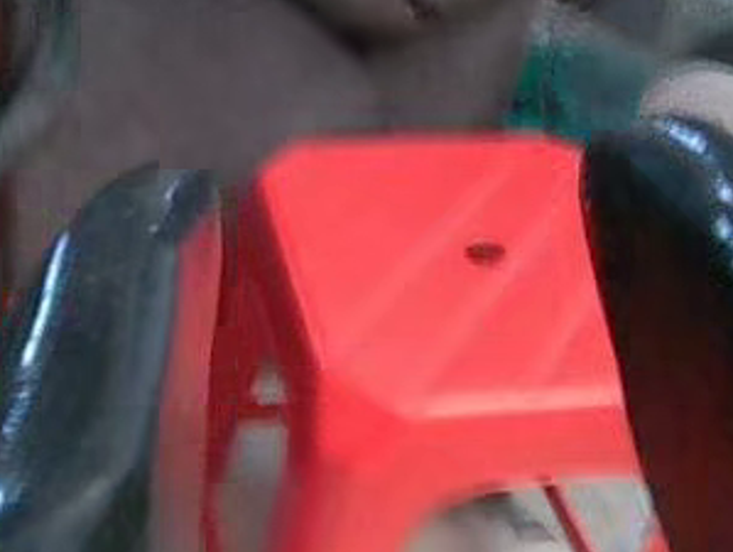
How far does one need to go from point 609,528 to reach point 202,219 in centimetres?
98.1

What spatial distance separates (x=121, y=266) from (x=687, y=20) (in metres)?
1.027

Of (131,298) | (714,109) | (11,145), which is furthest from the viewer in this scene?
(714,109)

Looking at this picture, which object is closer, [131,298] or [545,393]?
[131,298]

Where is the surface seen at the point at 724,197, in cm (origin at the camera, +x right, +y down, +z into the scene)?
(2.7, -0.6, 7.9)

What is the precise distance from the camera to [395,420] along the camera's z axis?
0.546 m

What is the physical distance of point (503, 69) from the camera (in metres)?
1.016

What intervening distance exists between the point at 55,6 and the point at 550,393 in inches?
13.62

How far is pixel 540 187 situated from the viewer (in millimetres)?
744

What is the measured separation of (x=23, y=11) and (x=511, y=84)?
77.3 centimetres

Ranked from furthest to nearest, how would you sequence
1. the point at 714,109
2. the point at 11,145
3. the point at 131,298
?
the point at 714,109 > the point at 11,145 > the point at 131,298

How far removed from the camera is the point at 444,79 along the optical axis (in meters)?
0.952

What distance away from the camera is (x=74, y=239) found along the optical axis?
7.4 cm

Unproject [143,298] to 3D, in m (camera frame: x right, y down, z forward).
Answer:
(-0.016, 0.002, 0.068)

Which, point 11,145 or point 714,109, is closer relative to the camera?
point 11,145

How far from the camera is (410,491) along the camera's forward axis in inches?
22.96

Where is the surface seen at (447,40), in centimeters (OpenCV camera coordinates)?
(7.5, -21.9, 92.2)

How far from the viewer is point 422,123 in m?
0.962

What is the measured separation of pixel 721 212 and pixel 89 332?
4.7 centimetres

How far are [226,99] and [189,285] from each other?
2.505ft

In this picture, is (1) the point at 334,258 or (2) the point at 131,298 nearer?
(2) the point at 131,298

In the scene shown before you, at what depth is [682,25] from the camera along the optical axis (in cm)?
101.3

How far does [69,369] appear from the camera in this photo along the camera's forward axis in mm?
61
